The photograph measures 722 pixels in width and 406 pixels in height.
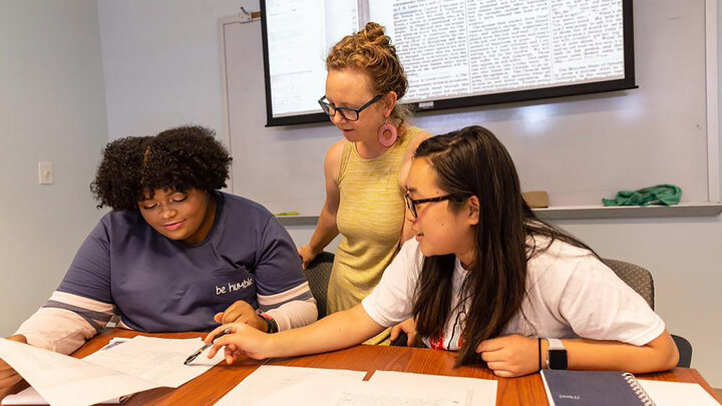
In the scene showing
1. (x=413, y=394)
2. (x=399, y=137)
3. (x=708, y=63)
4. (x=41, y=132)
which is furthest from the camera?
(x=41, y=132)

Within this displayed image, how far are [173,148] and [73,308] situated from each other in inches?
17.2

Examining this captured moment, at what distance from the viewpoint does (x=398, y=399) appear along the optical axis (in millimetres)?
710

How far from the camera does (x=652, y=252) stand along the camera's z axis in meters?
1.97

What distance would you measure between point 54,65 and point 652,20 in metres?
2.93

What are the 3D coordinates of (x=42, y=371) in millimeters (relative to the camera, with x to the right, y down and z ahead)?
(-520, 275, 772)

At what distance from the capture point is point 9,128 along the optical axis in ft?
7.55

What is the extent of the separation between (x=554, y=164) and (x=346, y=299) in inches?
46.3

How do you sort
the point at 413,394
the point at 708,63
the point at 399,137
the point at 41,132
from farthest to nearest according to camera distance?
the point at 41,132 > the point at 708,63 > the point at 399,137 > the point at 413,394

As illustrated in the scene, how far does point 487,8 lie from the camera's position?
203cm

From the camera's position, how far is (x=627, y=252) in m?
2.00

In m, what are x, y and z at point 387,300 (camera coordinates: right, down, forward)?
(0.06, 0.21, 1.01)

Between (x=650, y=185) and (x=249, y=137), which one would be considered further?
(x=249, y=137)

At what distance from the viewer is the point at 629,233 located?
199cm

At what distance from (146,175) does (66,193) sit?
1911mm

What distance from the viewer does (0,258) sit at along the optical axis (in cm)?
222

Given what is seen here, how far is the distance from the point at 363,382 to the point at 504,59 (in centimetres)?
167

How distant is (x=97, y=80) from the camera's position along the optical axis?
112 inches

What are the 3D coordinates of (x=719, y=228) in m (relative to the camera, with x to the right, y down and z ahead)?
(1.44, 0.10, 1.89)

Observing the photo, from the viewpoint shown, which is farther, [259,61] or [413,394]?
[259,61]

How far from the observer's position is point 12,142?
7.59 ft

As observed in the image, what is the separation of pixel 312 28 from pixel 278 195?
2.88 ft

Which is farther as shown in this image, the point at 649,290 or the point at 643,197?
the point at 643,197
